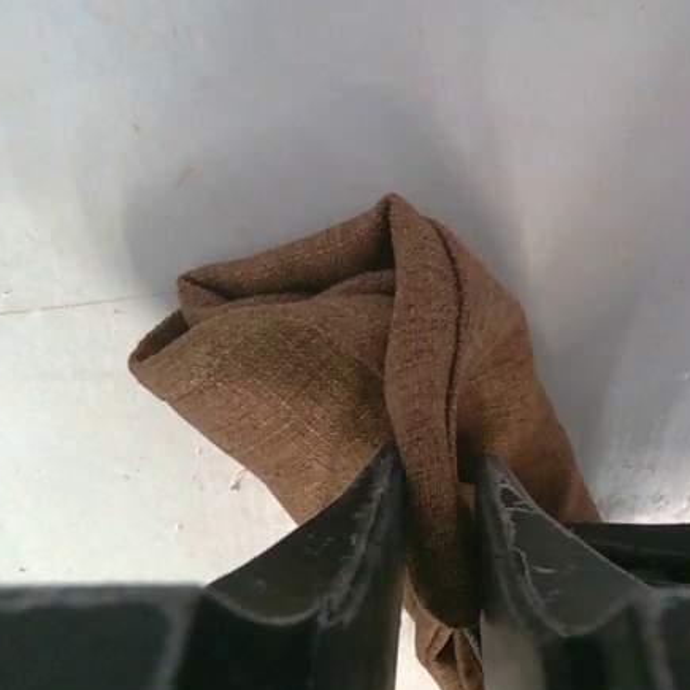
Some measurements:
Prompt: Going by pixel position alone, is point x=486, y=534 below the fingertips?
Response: yes

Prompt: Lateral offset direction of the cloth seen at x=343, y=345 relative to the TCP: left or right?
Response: left

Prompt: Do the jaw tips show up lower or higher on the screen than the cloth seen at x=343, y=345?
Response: lower

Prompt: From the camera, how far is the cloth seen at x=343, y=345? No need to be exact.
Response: roughly 14 centimetres

